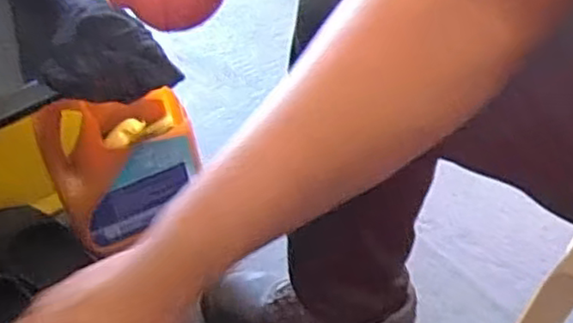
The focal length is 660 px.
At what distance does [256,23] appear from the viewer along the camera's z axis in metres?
1.419

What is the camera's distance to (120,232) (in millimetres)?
987

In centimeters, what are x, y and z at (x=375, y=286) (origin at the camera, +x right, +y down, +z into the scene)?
(10.2, 14.2, 74.1)

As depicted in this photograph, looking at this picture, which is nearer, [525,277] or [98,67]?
[98,67]

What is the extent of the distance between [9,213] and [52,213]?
6.5 centimetres

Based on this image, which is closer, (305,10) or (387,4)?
(387,4)

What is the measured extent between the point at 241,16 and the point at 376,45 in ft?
3.743

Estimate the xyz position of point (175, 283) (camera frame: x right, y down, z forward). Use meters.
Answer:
(-0.062, 0.068, 0.373)

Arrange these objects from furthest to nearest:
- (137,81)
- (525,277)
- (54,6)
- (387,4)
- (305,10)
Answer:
(525,277) > (54,6) > (137,81) > (305,10) > (387,4)

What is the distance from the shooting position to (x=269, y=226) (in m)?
0.373

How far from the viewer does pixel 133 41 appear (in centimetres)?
73.3

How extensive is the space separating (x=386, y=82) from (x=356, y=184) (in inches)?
2.65

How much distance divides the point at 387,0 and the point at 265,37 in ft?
3.559

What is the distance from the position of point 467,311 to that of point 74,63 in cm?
58.7

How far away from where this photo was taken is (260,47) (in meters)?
1.360

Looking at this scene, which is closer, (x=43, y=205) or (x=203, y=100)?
(x=43, y=205)

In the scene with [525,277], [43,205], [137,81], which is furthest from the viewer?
[43,205]

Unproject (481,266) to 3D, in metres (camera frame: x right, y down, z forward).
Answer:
(0.281, 0.152, 0.930)

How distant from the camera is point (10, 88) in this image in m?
0.867

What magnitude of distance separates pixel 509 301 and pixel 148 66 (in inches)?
22.51

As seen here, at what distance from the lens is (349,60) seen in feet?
1.087

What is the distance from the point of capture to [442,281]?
0.918 meters

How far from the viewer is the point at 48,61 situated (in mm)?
705
